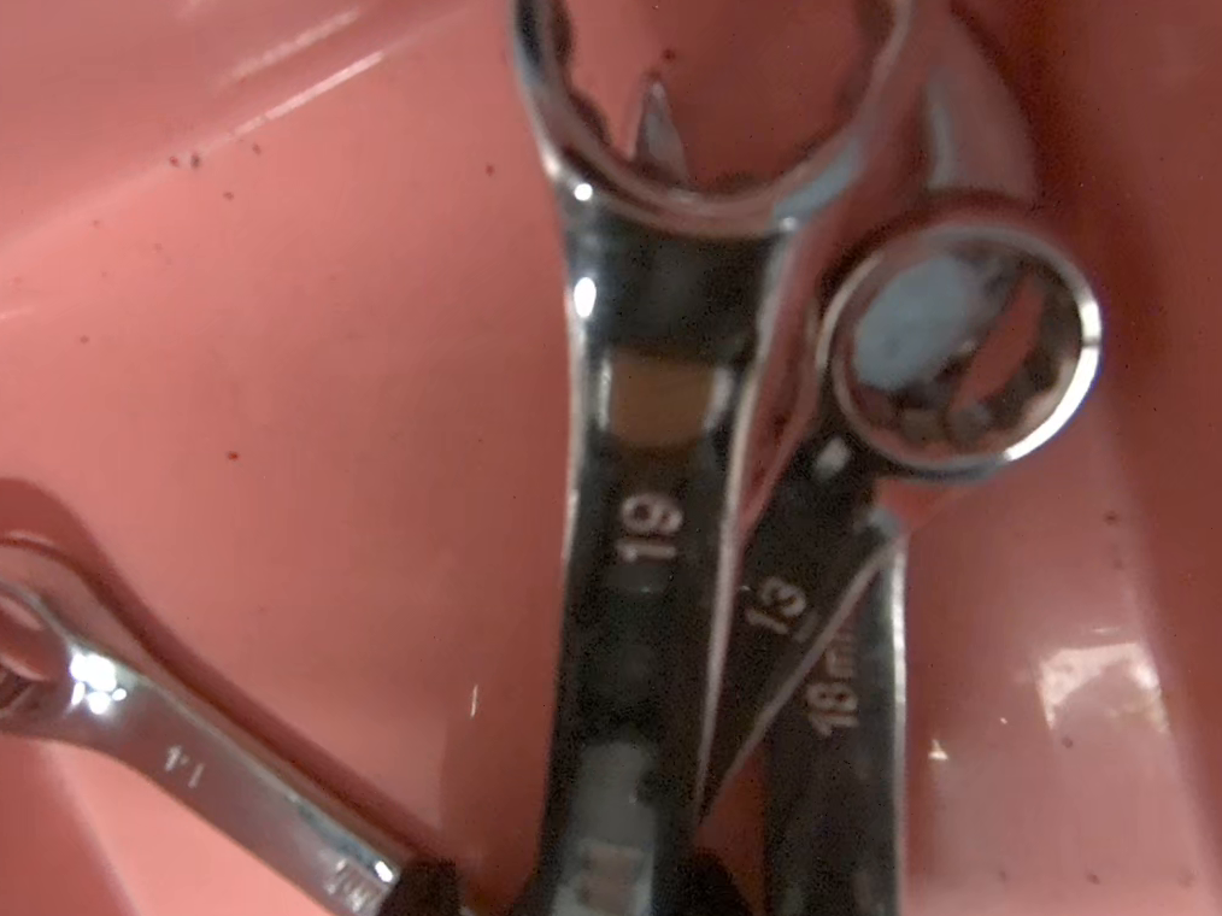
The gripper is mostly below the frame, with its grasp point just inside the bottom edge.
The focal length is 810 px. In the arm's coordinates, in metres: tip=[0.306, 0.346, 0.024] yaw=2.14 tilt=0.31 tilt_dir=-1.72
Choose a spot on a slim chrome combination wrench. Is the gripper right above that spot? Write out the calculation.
Slim chrome combination wrench: at (681, 287)
Going straight down, the gripper lands at: (569, 901)
Error right in the image: about 0.011 m
Error up in the image: about 0.068 m
Image right, in the arm's axes = (cos(yaw), sin(yaw)) = (cos(2.14), sin(2.14)) = (-0.539, 0.842)
Image up, in the arm's axes = (-sin(yaw), cos(yaw)) = (-0.842, -0.539)
Move = error right * image right + error up * image up = 0.011 * (-0.539, 0.842) + 0.068 * (-0.842, -0.539) = (-0.063, -0.027) m
Target = tip + move = (0.306, 0.346) + (-0.063, -0.027) = (0.243, 0.319) m
Length of the move = sqrt((-0.063)^2 + (-0.027)^2) = 0.069 m
Lined up (within 0.02 m)? 0.069 >= 0.02, so no
